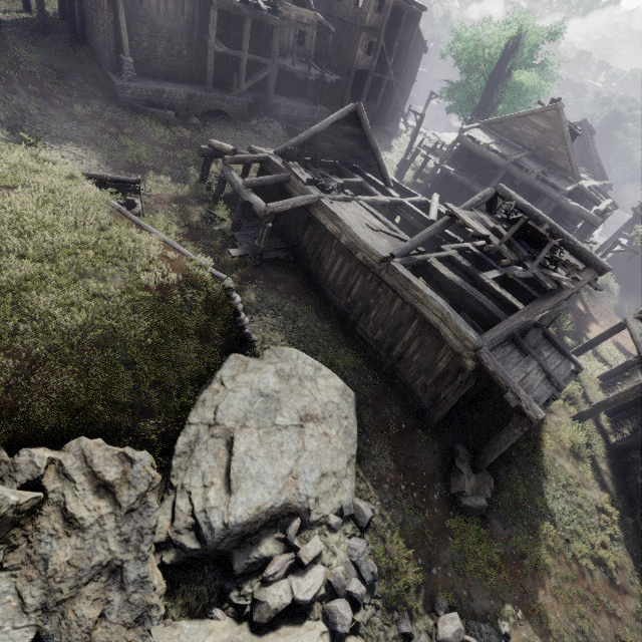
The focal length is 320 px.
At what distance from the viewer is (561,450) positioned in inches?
523

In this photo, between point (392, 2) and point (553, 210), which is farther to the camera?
point (392, 2)

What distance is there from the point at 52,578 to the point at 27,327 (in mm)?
4454

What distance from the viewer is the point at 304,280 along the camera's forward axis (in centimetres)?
1530

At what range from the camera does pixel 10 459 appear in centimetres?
568

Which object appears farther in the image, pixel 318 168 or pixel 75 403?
pixel 318 168

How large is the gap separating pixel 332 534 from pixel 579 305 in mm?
25401

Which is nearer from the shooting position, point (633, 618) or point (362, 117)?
point (633, 618)

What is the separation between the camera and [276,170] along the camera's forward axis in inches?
631

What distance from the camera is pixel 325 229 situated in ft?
46.5

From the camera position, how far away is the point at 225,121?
75.2ft

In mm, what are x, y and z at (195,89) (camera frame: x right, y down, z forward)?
(-8548, -15701, 21797)

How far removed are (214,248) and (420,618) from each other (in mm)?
14590

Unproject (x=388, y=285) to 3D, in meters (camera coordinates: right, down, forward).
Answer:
(2.55, -1.34, 12.07)

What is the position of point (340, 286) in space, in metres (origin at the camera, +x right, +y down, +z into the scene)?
(0.86, -1.52, 14.05)

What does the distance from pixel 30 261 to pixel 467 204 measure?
14.0 m

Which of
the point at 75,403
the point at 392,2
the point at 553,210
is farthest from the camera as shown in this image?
the point at 392,2

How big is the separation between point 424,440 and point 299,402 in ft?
16.9

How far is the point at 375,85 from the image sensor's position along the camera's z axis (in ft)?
111

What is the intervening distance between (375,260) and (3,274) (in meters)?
10.5

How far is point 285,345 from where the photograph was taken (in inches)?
482

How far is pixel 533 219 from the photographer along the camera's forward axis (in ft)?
39.7

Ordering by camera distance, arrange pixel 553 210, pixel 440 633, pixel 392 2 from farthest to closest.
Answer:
pixel 392 2
pixel 553 210
pixel 440 633
